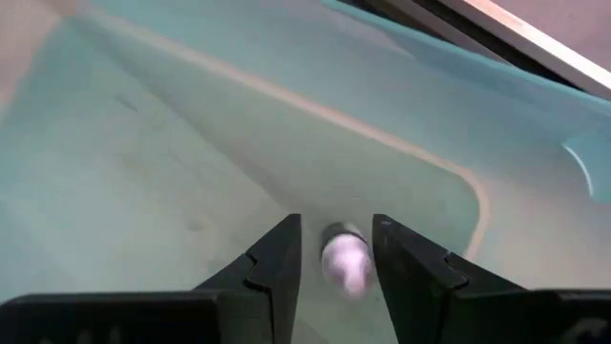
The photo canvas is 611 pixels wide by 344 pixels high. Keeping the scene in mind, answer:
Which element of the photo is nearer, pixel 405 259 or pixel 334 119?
pixel 405 259

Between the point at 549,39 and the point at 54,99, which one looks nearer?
the point at 549,39

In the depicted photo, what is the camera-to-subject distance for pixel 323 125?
0.476ft

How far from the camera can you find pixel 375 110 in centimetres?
14.4

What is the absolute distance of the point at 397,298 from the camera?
3.22 inches

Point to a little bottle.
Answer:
[344, 260]

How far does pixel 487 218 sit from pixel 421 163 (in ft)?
0.12

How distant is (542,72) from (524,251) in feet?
0.24

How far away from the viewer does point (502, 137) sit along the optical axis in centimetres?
13.6

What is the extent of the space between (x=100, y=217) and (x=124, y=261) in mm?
25

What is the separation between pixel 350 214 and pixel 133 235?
10.2 centimetres

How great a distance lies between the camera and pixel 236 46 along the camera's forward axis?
0.15 meters

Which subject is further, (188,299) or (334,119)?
(334,119)

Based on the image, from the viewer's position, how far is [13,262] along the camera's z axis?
0.15 metres

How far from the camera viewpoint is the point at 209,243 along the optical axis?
140 millimetres

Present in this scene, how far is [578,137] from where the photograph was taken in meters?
0.13

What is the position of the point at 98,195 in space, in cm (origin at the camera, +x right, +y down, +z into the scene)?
(-10.1, 1.1, 14.9)

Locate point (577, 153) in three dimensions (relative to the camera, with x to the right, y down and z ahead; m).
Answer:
(0.116, -0.009, 0.131)
